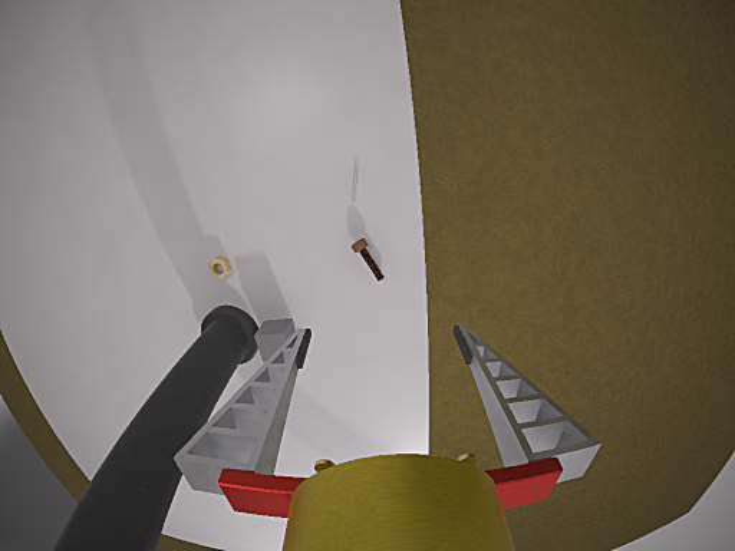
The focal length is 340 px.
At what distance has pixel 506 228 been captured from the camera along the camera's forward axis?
1.325 metres

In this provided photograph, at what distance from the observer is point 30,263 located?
44.7 cm

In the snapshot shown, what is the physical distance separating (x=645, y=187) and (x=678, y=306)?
813mm

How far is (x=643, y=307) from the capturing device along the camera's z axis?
141.8cm

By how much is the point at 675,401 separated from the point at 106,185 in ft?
10.347

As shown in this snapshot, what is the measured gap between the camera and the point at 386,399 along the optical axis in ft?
1.616

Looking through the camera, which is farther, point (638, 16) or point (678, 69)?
point (678, 69)

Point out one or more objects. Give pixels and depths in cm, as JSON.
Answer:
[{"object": "bolt", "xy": [368, 257], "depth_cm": 40.2}, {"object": "cube", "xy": [273, 336], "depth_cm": 41.3}, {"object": "nut", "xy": [223, 263], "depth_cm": 41.3}]

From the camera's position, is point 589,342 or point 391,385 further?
point 589,342

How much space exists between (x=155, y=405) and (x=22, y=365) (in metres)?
0.817

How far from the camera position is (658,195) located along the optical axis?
1212 millimetres

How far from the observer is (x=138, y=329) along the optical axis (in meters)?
0.475

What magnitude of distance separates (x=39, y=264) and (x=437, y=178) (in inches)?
50.59

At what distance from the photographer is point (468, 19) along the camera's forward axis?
40.66 inches

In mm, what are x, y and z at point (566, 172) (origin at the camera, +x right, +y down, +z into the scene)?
(843, -435, 1224)

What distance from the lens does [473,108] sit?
3.823ft

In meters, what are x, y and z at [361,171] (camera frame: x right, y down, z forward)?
(-0.007, -0.120, 0.381)

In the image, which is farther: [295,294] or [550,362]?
[550,362]
